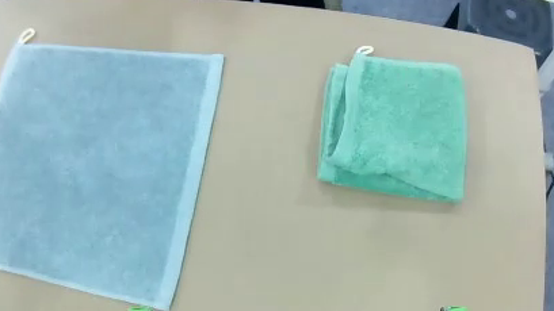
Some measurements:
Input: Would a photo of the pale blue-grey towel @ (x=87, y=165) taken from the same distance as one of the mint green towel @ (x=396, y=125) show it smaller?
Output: No.
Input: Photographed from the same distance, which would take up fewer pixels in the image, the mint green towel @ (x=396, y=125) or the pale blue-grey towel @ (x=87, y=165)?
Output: The mint green towel.
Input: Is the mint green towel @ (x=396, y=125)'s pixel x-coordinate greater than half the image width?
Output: Yes.
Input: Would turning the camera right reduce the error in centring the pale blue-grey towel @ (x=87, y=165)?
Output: No.
